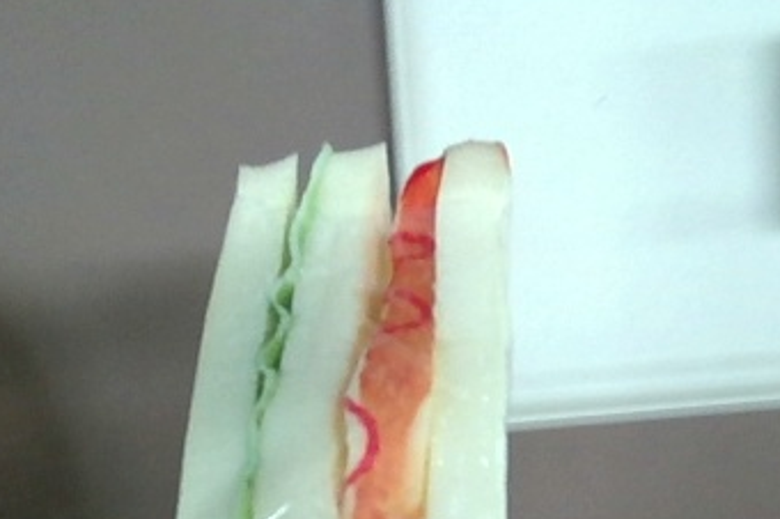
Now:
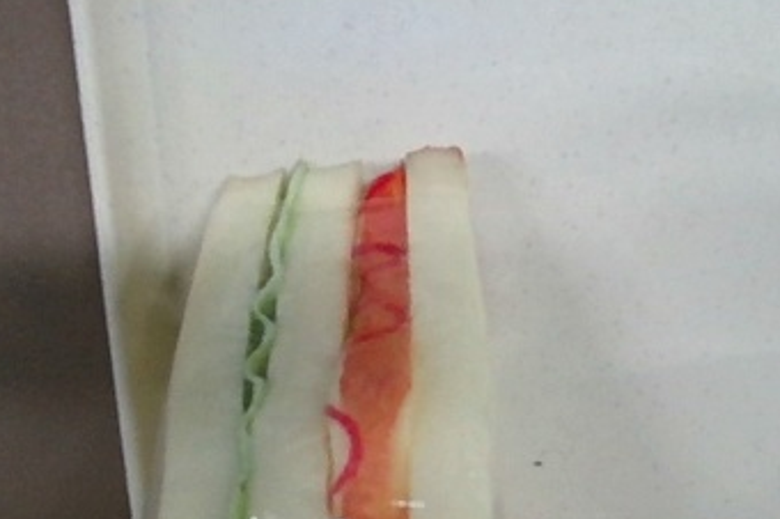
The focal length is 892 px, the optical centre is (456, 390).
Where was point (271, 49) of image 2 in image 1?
out of view
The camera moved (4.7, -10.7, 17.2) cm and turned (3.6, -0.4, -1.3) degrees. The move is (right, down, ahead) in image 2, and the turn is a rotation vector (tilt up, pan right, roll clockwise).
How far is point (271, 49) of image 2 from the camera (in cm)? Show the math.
Same point in image 1: out of view, so can't triangulate
Estimated depth ≈ 16.9 cm
